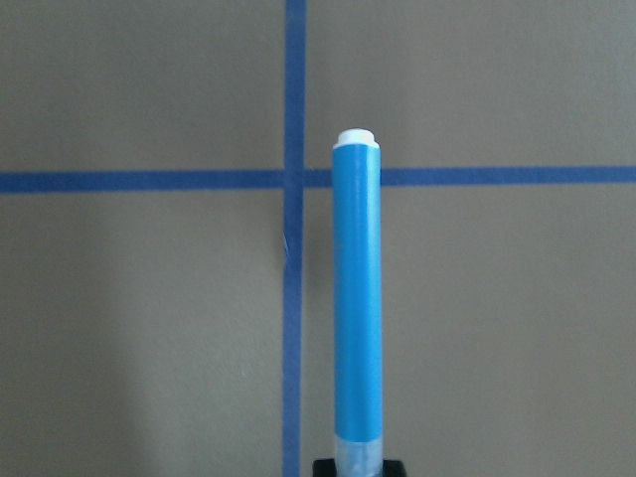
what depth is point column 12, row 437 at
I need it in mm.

227 mm

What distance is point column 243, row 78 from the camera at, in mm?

211 mm

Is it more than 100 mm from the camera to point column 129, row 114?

Yes

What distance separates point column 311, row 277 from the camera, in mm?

239 mm

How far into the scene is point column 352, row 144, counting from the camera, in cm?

13.1 cm

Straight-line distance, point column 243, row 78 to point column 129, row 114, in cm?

5.4 cm

